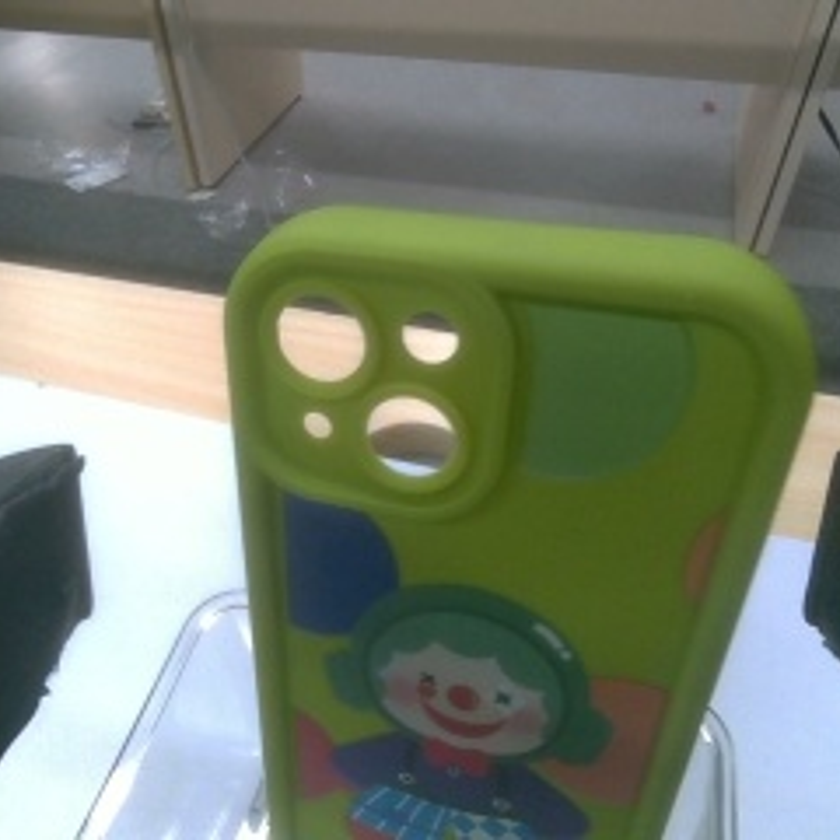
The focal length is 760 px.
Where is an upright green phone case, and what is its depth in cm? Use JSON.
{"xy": [509, 526], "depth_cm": 11.1}
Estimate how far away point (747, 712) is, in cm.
21.1
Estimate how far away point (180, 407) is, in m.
0.327
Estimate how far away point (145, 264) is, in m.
1.531
